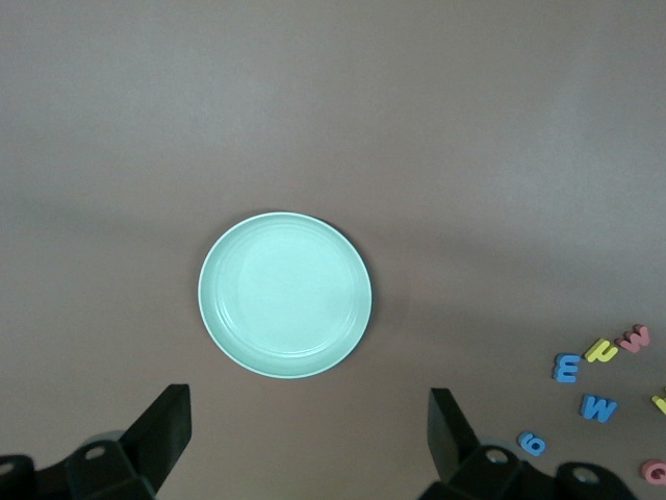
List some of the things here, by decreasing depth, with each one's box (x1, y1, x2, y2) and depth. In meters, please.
1. blue letter: [580, 394, 617, 423], 0.510 m
2. blue letter: [553, 353, 581, 382], 0.497 m
3. yellow letter: [585, 339, 619, 362], 0.493 m
4. red letter: [616, 324, 649, 353], 0.489 m
5. turquoise plate: [199, 213, 372, 378], 0.484 m

